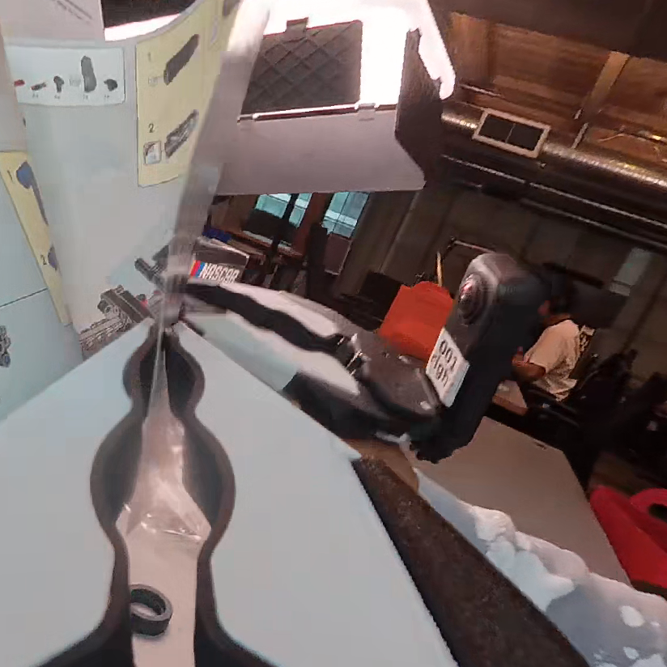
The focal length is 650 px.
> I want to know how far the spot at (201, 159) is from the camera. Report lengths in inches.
~5.0 inches
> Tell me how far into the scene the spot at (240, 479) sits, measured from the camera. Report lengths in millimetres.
~90 millimetres
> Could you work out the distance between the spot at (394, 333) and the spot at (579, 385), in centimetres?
~149.0 centimetres
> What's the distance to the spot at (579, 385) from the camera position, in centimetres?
~407.0 centimetres
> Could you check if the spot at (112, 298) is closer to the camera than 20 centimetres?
Nope
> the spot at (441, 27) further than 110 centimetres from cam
Nope
